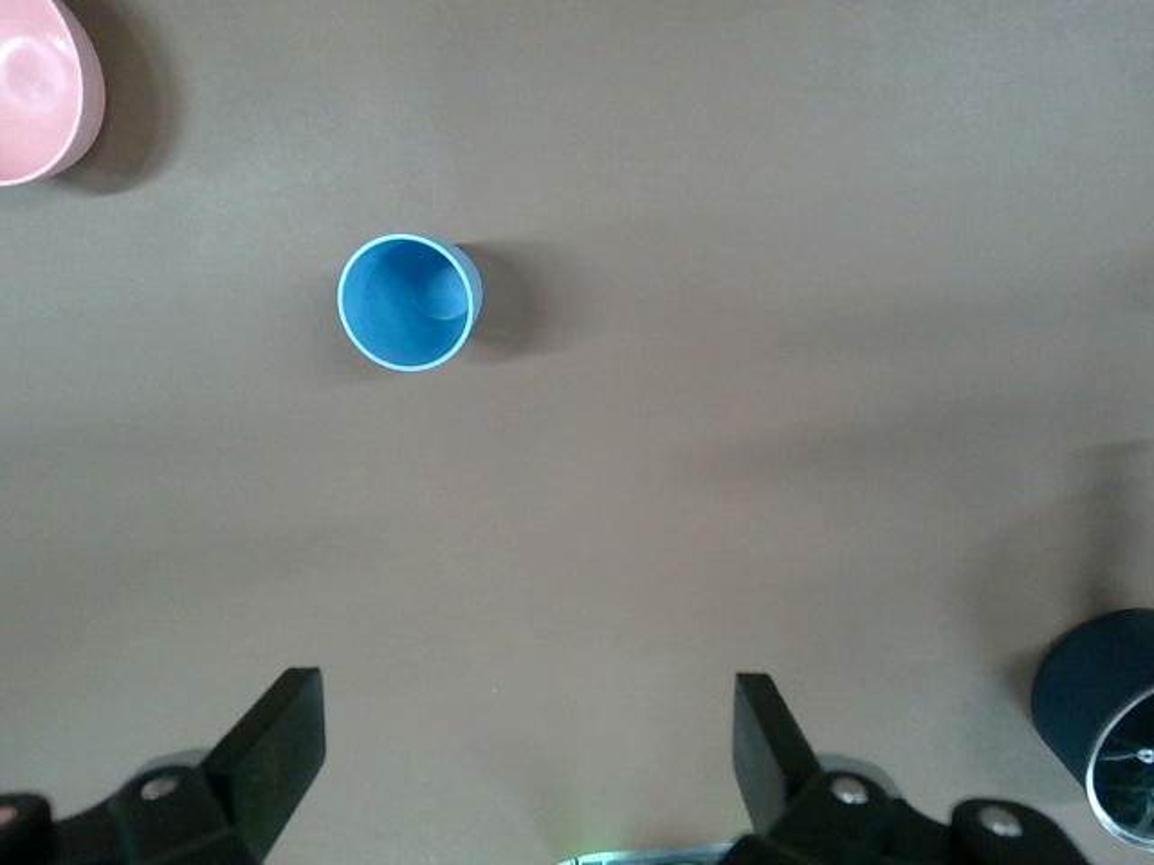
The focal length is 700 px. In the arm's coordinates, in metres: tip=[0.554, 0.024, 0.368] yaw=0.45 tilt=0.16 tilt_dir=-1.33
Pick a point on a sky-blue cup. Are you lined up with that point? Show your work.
Sky-blue cup: pixel (410, 292)
Going straight down, the gripper lands at: (577, 379)
Gap right in the image ≈ -0.118 m
Gap up in the image ≈ 0.066 m
Image right, in the arm's axes = (cos(yaw), sin(yaw)) = (cos(0.45), sin(0.45)) = (0.900, 0.435)
Image up, in the arm's axes = (-sin(yaw), cos(yaw)) = (-0.435, 0.900)
Move = gap right × image right + gap up × image up = -0.118 × (0.900, 0.435) + 0.066 × (-0.435, 0.900) = (-0.135, 0.008) m
Goal = tip + move = (0.554, 0.024) + (-0.135, 0.008) = (0.419, 0.032) m
Length of the move = √((-0.135)² + 0.008²) = 0.135 m
Lined up (within 0.02 m)? 0.135 ≥ 0.02, so no
